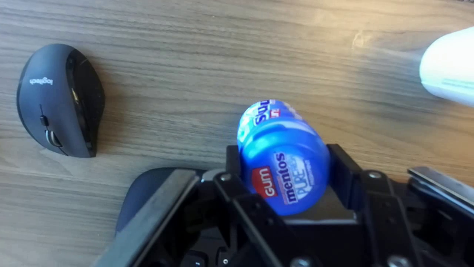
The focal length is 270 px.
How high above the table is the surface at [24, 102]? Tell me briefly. Its height is 33 mm.
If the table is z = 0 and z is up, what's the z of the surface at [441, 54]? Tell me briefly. Its height is 26 mm.
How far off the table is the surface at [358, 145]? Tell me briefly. Its height is 0 mm.
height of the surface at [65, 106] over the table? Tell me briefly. Its height is 37 mm.
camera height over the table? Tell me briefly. It's 265 mm up.
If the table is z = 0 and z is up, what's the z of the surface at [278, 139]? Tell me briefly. Its height is 129 mm.
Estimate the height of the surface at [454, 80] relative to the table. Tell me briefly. It's 48 mm up.
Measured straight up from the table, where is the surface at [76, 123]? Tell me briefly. It's 33 mm up.
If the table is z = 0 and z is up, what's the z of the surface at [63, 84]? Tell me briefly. It's 34 mm up.
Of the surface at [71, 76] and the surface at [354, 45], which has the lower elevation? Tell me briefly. It's the surface at [354, 45].
